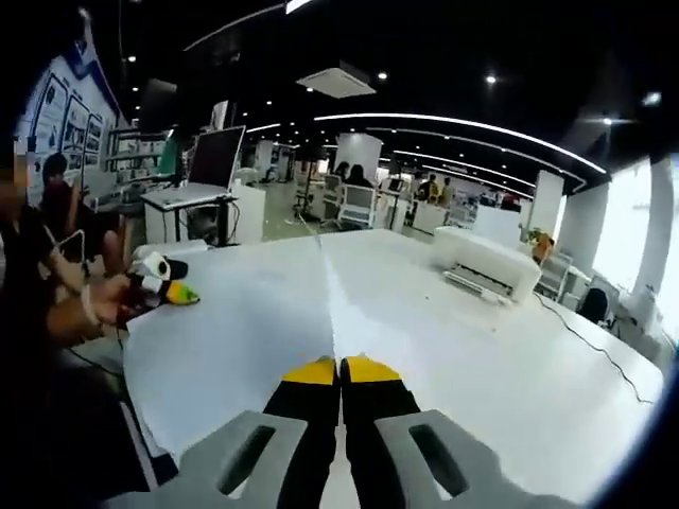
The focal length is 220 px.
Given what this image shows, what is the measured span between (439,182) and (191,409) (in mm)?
6054

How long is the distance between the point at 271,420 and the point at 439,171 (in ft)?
20.773

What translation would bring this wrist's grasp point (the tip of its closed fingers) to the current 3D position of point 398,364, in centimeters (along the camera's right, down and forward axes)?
(8.0, 11.3, 18.9)

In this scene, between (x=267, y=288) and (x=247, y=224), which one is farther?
(x=247, y=224)

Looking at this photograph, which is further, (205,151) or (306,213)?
(306,213)

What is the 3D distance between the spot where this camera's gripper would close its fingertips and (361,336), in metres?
0.259

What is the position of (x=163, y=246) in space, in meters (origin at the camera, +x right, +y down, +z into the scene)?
(-0.539, -0.034, 0.530)

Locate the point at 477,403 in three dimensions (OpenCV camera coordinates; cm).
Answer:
(20.8, 22.0, 23.7)

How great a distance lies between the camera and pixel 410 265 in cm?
76.8

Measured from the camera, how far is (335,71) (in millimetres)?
2246

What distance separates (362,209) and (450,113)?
265.5 centimetres

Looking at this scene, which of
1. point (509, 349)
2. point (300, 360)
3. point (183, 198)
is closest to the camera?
point (300, 360)

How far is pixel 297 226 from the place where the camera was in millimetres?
4038

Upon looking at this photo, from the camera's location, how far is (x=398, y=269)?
0.705 m

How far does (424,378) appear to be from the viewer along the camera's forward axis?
29.1cm

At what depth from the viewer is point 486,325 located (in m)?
0.456

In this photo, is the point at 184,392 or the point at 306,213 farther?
the point at 306,213

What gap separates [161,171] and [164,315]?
127.9 centimetres

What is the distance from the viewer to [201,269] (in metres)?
0.470

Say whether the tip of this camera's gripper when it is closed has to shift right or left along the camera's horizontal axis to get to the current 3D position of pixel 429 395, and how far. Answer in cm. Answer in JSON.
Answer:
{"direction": "right", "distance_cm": 11.6}

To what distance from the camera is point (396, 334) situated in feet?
1.285

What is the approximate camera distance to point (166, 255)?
1.603ft

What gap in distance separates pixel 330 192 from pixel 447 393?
12.652 feet

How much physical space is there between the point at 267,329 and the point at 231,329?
2.40 inches

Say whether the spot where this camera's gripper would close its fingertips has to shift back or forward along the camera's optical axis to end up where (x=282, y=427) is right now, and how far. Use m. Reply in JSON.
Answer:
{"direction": "back", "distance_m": 0.076}

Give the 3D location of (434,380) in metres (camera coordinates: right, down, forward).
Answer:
(0.146, 0.190, 0.288)

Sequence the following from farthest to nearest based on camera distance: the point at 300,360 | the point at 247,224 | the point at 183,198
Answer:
1. the point at 247,224
2. the point at 183,198
3. the point at 300,360
